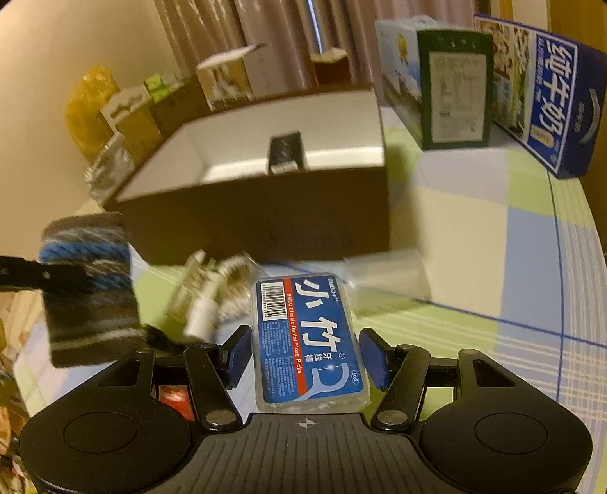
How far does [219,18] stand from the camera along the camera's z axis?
121.4 centimetres

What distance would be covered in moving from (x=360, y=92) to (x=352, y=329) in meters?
0.384

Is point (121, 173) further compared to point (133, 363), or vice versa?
point (121, 173)

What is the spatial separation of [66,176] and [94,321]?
1.685 metres

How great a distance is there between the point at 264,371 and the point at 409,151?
1.415ft

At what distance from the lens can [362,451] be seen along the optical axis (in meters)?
0.045

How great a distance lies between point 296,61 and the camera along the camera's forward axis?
1339 millimetres

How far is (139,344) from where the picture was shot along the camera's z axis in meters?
0.209

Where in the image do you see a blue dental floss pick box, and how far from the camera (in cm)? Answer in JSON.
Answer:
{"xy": [307, 325], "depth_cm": 13.5}

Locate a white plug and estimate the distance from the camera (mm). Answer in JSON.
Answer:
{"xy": [198, 309], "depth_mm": 287}

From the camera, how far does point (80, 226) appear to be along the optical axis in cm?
20.4

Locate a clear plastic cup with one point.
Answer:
(385, 278)

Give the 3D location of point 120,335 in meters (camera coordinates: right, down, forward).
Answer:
(-0.152, 0.071, 0.200)

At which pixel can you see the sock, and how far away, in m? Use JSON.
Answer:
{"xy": [88, 290], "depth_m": 0.192}

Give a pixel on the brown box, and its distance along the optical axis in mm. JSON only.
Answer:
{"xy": [268, 212], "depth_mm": 280}

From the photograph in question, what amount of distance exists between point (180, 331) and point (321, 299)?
22.5 centimetres

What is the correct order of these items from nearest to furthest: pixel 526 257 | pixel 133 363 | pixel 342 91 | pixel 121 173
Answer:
1. pixel 133 363
2. pixel 526 257
3. pixel 342 91
4. pixel 121 173

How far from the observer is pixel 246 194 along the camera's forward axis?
0.267 metres

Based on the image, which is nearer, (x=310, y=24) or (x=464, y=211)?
(x=464, y=211)

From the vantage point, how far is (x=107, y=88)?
3.756ft

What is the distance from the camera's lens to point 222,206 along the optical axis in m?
0.283

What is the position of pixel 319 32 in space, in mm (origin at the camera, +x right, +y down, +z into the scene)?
(72, -1052, 1149)
